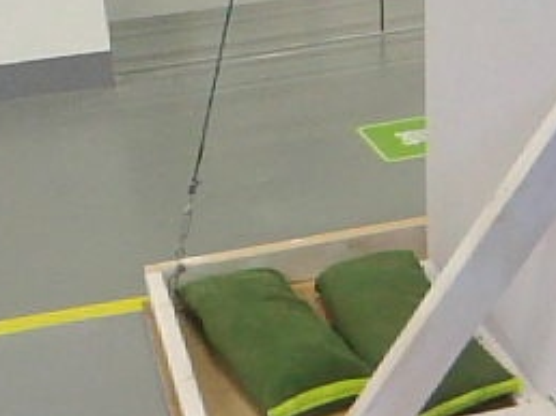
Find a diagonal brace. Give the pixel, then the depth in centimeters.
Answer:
(485, 289), 137.7 centimeters

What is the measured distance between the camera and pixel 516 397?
1.615m

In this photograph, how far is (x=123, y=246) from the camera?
2.310 meters

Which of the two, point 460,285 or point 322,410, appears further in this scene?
point 322,410

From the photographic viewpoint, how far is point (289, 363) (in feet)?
5.357

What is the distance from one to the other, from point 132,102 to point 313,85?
21.33 inches

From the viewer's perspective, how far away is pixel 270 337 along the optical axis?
170.6 centimetres

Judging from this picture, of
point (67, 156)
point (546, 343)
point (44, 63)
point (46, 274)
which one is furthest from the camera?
point (44, 63)

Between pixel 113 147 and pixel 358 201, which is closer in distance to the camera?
pixel 358 201

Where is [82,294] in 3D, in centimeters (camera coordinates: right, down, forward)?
(-39.2, 17.3, 212.9)

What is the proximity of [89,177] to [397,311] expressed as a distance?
1180 millimetres

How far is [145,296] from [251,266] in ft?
0.780

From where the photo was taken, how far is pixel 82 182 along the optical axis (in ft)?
8.752

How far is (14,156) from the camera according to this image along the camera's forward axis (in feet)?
9.378

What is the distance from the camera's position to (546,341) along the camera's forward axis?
1.568 meters

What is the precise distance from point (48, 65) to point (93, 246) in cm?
117.5

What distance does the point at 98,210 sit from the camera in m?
2.498

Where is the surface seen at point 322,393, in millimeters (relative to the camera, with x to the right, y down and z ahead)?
(68, 285, 1622)
